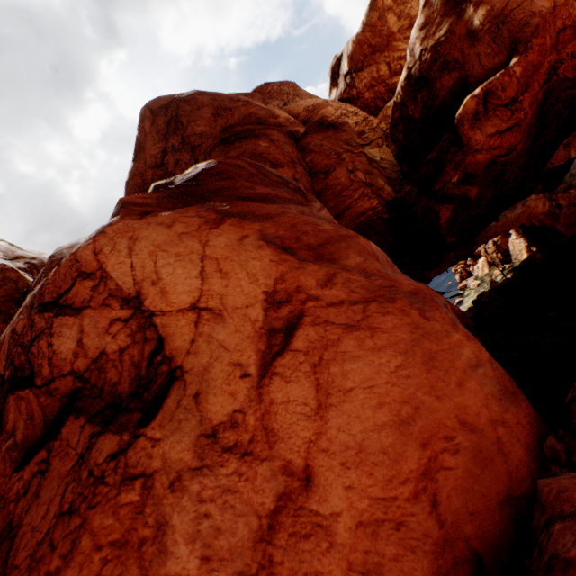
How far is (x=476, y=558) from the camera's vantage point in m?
5.34

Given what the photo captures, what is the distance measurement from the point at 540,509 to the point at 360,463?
3527 mm

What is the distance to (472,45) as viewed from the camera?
15.3 metres

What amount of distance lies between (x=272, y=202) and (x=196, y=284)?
16.6 feet

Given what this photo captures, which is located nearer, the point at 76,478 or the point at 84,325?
the point at 76,478

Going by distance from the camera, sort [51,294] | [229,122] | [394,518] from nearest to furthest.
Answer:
[394,518] → [51,294] → [229,122]

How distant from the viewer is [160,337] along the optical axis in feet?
24.6

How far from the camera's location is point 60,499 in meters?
5.95

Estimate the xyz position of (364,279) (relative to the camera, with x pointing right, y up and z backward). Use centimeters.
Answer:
(230, 26, -872)

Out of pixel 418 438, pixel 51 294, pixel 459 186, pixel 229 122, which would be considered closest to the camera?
pixel 418 438

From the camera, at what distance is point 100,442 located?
6.59 meters

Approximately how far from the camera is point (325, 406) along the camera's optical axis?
20.0 feet

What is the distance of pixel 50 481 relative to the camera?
6.52 metres

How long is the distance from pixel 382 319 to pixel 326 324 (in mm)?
1567

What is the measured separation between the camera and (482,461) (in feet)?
20.3

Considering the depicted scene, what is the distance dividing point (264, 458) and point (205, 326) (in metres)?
3.45

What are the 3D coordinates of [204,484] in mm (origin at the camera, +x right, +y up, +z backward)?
(-1531, -3617, -5297)

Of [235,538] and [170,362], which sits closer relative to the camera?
[235,538]

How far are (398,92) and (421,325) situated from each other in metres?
19.2

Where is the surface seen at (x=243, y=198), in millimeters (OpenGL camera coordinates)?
(-1772, 3561, -11453)

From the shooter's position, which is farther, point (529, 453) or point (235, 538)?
point (529, 453)

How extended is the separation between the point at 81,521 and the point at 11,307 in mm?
10009

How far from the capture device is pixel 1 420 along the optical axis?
8.21m
